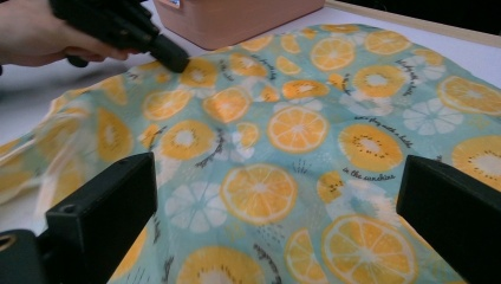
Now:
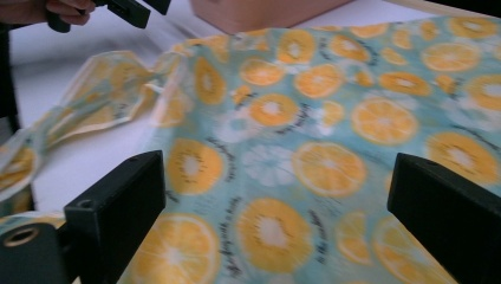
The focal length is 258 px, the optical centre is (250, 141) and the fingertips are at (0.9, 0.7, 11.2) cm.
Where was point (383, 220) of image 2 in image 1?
[326, 230]
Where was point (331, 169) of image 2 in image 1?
[263, 193]
